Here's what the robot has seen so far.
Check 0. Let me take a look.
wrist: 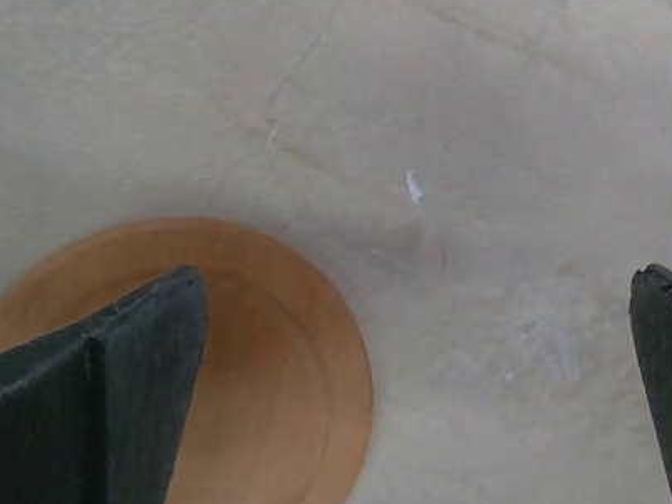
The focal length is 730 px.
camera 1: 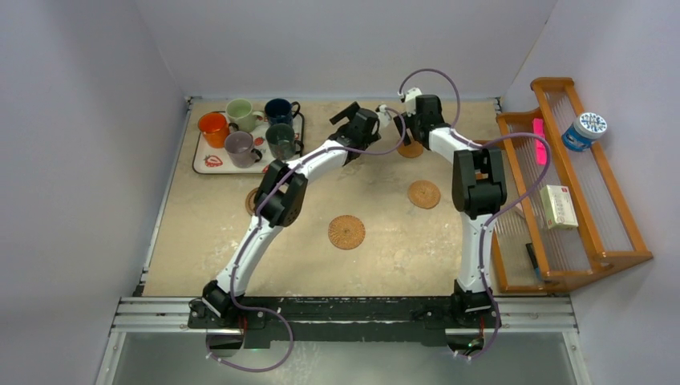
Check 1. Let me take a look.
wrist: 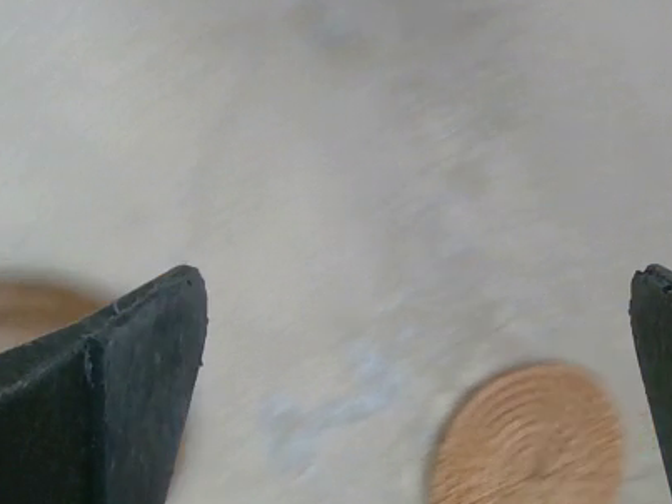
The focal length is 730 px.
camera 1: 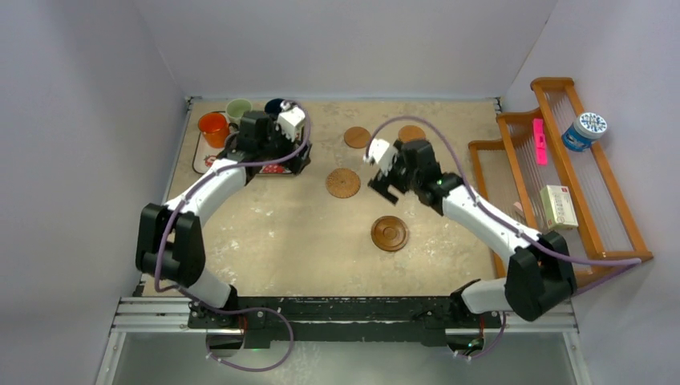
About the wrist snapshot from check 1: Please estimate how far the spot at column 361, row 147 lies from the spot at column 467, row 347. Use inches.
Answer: ~3.8 inches
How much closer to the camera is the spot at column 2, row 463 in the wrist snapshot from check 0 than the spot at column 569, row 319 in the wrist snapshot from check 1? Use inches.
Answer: 9.2 inches
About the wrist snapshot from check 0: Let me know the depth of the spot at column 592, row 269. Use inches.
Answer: ~7.8 inches
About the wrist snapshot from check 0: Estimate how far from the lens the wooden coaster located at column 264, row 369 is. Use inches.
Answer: ~6.8 inches
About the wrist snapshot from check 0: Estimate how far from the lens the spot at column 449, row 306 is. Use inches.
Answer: ~7.4 inches
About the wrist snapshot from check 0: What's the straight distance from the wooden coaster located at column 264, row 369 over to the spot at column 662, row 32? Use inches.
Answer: ~5.7 inches
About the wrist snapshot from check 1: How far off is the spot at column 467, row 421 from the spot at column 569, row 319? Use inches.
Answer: ~2.5 inches
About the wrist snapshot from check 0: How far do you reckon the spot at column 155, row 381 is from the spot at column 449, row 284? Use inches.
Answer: ~3.4 inches
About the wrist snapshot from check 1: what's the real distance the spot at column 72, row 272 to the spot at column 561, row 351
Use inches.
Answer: ~8.0 inches
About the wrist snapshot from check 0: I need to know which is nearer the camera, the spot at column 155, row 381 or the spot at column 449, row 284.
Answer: the spot at column 155, row 381
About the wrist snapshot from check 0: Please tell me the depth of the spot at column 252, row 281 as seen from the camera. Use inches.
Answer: ~6.7 inches
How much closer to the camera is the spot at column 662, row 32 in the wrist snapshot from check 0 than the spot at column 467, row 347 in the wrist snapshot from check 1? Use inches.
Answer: 4.3 inches
